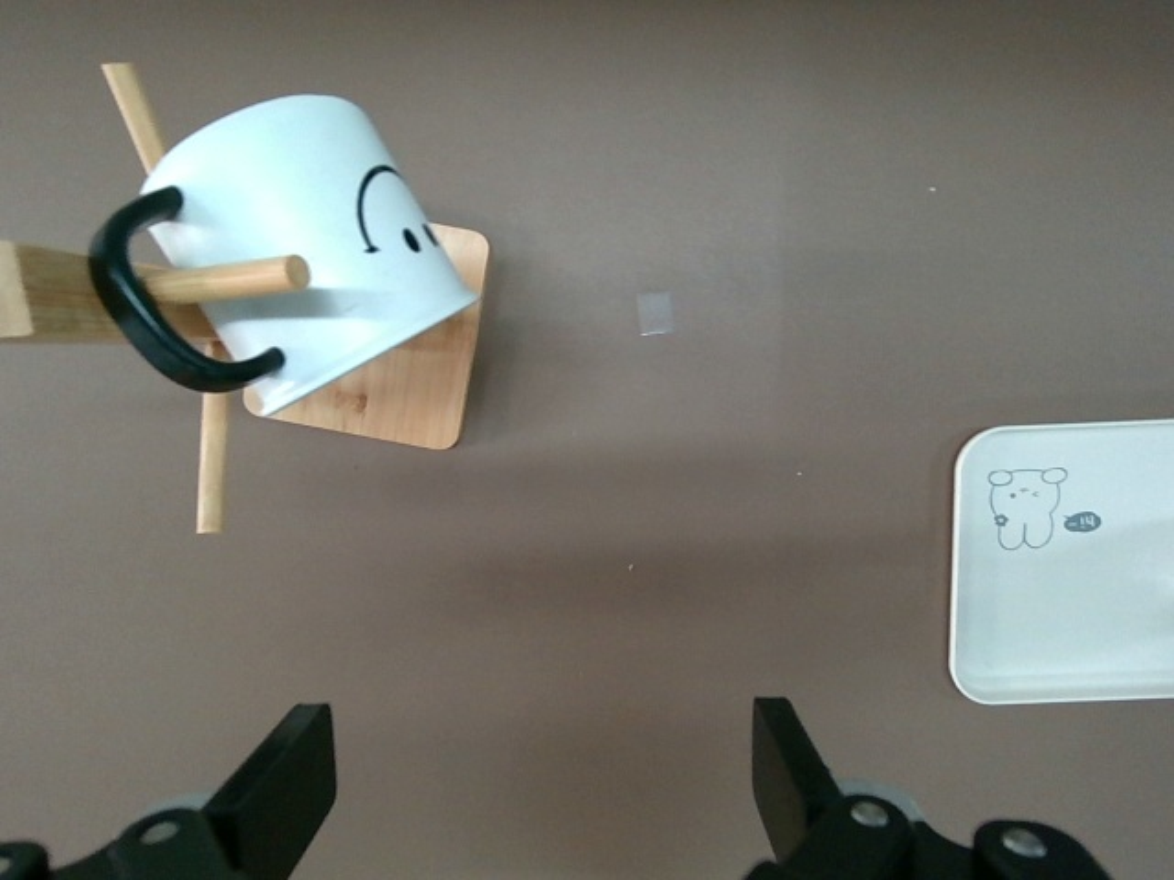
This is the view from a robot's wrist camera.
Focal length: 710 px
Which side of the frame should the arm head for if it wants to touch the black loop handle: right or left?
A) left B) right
A) left
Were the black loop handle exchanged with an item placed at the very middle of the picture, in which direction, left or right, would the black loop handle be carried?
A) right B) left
A) right
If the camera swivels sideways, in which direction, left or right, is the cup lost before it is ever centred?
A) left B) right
B) right
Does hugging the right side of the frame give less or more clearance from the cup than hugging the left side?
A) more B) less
A) more
